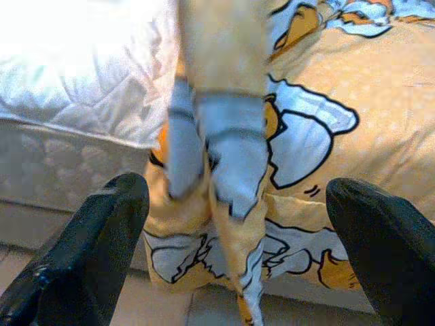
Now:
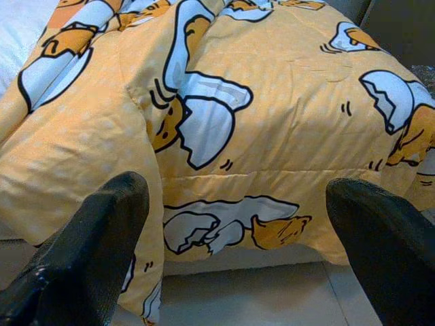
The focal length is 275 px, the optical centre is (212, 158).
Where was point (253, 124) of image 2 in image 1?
[354, 152]
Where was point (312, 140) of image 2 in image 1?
[422, 182]
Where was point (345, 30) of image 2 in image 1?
out of view
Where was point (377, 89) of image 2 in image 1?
out of view
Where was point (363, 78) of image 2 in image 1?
out of view
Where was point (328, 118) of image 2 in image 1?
out of view
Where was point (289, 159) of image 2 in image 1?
hidden
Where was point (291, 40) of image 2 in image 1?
[411, 62]
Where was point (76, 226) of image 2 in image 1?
on the gripper
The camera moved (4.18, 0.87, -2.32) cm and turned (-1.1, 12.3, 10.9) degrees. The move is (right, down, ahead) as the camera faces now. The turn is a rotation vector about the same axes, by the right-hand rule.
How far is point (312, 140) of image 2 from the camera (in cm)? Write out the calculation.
In image 1: (422, 182)
Lens distortion: too large to triangulate
Estimated depth ≈ 45.7 cm
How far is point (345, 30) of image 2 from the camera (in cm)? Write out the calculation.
In image 1: out of view, so can't triangulate
Estimated depth ≈ 60.2 cm
